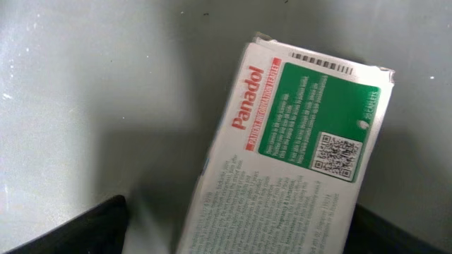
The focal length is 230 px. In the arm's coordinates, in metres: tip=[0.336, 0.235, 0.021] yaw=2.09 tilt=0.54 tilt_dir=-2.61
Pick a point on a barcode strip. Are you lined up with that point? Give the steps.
Barcode strip: pixel (321, 64)
Where the gripper would land: (225, 208)
Offset right in the picture ≈ 0.031 m
Offset up in the picture ≈ 0.054 m
Picture right, in the arm's axes = (cos(yaw), sin(yaw)) = (cos(2.09), sin(2.09)) = (-0.496, 0.868)
Picture up, in the arm's axes = (-sin(yaw), cos(yaw)) = (-0.868, -0.496)
Move = offset right · picture right + offset up · picture up = 0.031 · (-0.496, 0.868) + 0.054 · (-0.868, -0.496) = (-0.062, 0.000) m
Target = tip + move = (0.336, 0.235) + (-0.062, 0.000) = (0.274, 0.235) m
Length of the move = √((-0.062)² + 0.000²) = 0.062 m
Lined up (within 0.02 m)? 0.062 ≥ 0.02, so no
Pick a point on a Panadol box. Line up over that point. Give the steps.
Panadol box: pixel (282, 162)
Where the gripper would land: (225, 208)
Offset right in the picture ≈ 0.018 m
Offset up in the picture ≈ 0.021 m
Picture right, in the arm's axes = (cos(yaw), sin(yaw)) = (cos(2.09), sin(2.09)) = (-0.496, 0.868)
Picture up, in the arm's axes = (-sin(yaw), cos(yaw)) = (-0.868, -0.496)
Move = offset right · picture right + offset up · picture up = 0.018 · (-0.496, 0.868) + 0.021 · (-0.868, -0.496) = (-0.027, 0.005) m
Target = tip + move = (0.336, 0.235) + (-0.027, 0.005) = (0.309, 0.240) m
Length of the move = √((-0.027)² + 0.005²) = 0.027 m
Lined up already (within 0.02 m)? 0.027 ≥ 0.02, so no
